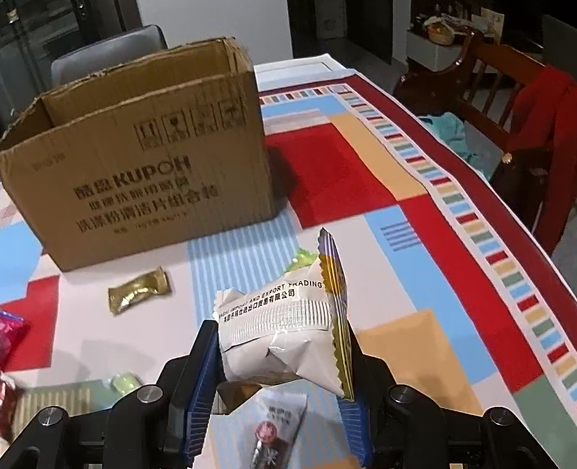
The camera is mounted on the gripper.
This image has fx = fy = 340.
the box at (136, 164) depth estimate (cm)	24.9
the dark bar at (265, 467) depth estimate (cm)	17.3
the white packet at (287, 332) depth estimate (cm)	8.8
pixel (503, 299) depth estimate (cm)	24.9
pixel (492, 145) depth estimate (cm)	67.0
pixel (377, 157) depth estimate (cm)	39.6
